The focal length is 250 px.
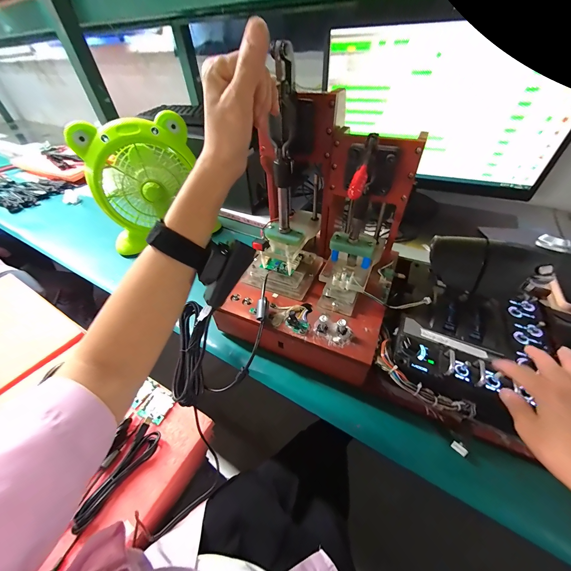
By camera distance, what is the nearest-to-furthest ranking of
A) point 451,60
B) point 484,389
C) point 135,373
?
point 135,373 → point 484,389 → point 451,60

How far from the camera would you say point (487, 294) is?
1.131 feet

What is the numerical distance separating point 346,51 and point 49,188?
41.86 inches

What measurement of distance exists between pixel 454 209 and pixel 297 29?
2.168ft

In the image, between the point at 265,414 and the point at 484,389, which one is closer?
the point at 484,389

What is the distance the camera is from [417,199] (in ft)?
2.31

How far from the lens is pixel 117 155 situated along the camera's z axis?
58.1 centimetres

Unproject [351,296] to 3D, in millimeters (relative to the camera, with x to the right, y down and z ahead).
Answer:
(96, 17, 360)

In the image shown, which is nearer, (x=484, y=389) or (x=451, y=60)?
(x=484, y=389)

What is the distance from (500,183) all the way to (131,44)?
1482 mm

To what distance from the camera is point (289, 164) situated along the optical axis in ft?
1.04

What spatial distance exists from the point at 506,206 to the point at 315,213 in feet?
1.88

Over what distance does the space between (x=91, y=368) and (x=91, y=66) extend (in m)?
0.79

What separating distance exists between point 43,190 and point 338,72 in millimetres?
1054

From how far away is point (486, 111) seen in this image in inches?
19.94

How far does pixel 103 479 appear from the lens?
422mm

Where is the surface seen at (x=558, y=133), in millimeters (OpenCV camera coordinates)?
(525, -293, 475)

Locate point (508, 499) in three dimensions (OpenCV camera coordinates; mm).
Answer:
(235, 226, 261)

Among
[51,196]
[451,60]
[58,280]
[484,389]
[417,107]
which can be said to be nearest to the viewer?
[484,389]

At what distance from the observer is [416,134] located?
577mm

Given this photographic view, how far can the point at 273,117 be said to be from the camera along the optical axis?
0.922 ft

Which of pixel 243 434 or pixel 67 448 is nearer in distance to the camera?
pixel 67 448

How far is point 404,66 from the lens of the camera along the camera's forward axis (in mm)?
500
